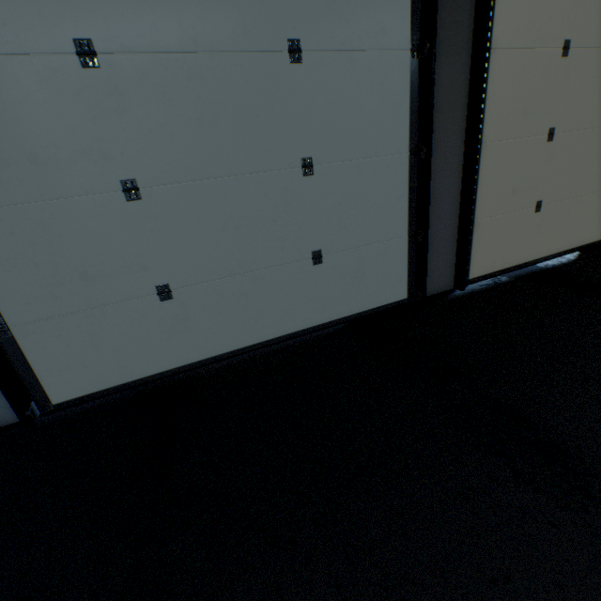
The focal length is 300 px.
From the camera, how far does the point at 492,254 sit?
243cm

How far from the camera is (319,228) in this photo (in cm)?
181

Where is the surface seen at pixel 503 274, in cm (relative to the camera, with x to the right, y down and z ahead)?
(172, -22, 255)

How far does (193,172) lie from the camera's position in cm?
148

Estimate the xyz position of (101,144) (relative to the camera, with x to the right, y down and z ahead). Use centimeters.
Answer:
(-87, -68, 131)

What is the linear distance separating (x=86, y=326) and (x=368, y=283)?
5.46 ft

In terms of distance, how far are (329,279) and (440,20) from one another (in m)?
1.59

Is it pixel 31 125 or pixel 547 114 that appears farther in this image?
pixel 547 114

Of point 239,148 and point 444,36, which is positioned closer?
point 239,148

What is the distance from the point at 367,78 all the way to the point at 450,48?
61cm

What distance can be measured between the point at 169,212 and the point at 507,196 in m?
2.39

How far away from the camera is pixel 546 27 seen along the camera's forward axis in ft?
6.34

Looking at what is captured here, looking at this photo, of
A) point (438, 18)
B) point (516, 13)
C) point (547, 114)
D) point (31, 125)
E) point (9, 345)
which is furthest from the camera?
point (547, 114)

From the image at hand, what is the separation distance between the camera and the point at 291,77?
1.50 metres

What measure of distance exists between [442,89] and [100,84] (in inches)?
72.5

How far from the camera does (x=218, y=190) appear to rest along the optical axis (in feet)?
5.06

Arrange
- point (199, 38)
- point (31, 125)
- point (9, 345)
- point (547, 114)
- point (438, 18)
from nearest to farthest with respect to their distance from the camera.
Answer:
point (31, 125) → point (199, 38) → point (9, 345) → point (438, 18) → point (547, 114)

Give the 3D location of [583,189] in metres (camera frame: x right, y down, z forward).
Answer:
(2.43, -0.95, 2.57)

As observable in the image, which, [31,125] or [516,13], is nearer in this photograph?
[31,125]

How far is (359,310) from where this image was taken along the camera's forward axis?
2.12 m

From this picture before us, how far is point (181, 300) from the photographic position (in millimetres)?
1654

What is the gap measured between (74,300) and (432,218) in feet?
7.27

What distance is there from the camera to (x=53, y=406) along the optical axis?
159 centimetres
